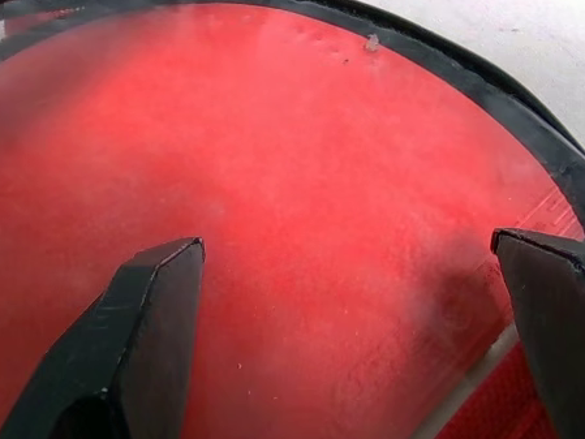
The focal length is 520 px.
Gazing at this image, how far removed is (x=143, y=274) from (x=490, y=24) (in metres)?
0.174

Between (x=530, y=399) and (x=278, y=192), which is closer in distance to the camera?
(x=530, y=399)

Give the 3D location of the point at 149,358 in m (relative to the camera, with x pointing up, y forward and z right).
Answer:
(-0.019, 0.071, -0.019)

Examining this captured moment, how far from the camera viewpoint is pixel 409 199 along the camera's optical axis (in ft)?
0.426

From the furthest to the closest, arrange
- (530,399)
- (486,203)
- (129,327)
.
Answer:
(486,203) → (530,399) → (129,327)

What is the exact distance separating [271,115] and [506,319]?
78 millimetres

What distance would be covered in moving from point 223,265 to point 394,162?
0.053 metres

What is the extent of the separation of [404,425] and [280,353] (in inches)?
1.07

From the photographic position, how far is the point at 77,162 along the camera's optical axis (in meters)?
0.125

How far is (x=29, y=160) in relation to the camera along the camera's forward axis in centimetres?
12.4

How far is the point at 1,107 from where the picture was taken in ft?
0.430

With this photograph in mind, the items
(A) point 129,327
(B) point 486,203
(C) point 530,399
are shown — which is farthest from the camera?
(B) point 486,203

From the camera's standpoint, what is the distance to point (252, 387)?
0.327 ft

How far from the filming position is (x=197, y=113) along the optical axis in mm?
140

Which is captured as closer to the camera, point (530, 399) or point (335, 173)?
point (530, 399)

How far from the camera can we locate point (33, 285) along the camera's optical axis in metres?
0.107

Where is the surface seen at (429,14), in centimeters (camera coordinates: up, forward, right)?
(8.0, 19.4, 5.3)

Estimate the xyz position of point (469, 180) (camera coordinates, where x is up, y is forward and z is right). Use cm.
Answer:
(1.0, 13.0, 4.5)

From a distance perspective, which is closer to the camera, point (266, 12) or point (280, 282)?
point (280, 282)

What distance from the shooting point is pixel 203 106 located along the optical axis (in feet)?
0.465

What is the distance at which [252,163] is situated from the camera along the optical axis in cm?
13.1

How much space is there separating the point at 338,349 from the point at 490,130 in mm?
75
